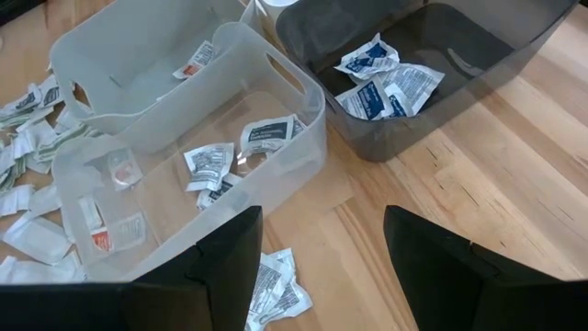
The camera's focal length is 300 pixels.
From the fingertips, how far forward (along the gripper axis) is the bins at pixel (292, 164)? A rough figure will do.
Around 12 cm
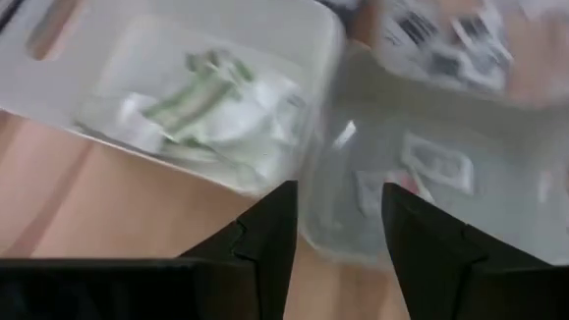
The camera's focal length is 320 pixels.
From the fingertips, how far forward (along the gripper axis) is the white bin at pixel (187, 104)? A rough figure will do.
Around 15 cm
